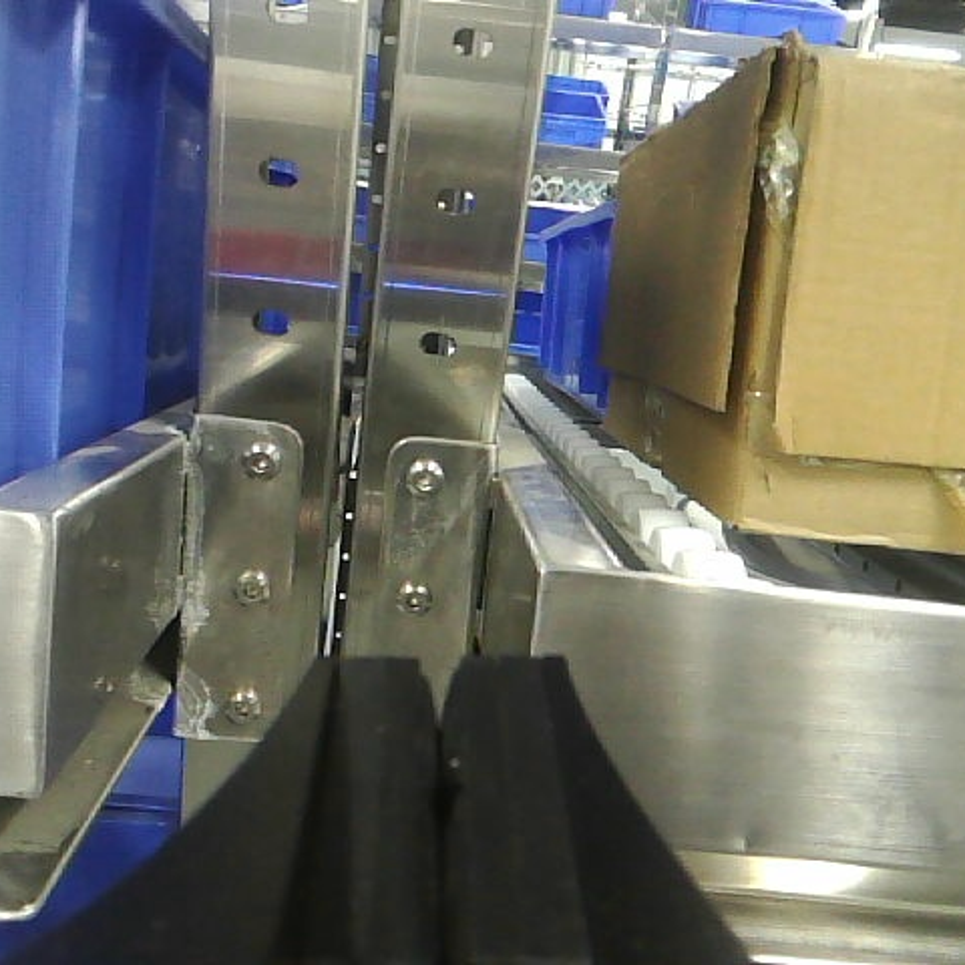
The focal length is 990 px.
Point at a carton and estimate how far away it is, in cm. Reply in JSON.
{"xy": [849, 276], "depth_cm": 39.2}
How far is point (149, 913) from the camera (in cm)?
6.9
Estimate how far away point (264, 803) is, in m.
0.08
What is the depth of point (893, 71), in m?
0.39
